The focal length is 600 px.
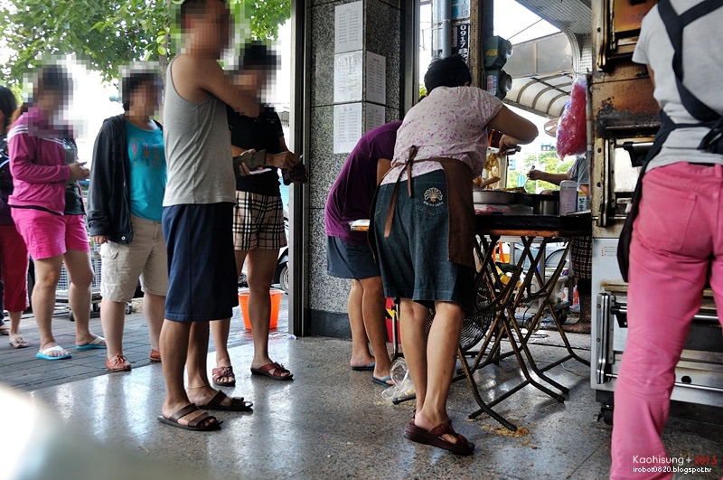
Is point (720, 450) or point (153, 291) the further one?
point (153, 291)

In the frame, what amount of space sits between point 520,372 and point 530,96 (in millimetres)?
9699

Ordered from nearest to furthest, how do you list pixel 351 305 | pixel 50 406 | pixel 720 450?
pixel 720 450 → pixel 50 406 → pixel 351 305

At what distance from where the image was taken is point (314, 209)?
17.4ft

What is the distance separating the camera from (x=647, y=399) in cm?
182

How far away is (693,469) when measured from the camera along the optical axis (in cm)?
237

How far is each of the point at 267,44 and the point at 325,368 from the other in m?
2.12

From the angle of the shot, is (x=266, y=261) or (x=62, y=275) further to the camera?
(x=62, y=275)

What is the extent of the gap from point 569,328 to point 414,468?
12.1 ft

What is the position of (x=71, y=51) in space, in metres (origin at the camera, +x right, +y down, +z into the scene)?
(-3.68, -2.40, 7.62)

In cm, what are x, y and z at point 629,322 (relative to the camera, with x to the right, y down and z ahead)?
(87, 27, 194)

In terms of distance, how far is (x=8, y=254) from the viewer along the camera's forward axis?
526 cm

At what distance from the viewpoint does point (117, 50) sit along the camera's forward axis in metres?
8.30

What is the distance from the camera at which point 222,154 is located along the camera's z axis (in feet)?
9.68

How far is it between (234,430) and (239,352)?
178 cm

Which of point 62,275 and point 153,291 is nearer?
point 153,291

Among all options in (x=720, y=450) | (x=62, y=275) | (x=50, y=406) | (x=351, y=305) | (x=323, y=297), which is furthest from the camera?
(x=62, y=275)

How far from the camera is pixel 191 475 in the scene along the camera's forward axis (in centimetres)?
236

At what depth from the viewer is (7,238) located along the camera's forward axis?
522cm

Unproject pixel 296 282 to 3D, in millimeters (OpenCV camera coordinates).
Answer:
(-573, 376, 5324)

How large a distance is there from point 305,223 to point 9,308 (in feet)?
8.80

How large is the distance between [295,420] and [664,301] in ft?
6.06

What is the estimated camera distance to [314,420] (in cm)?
299
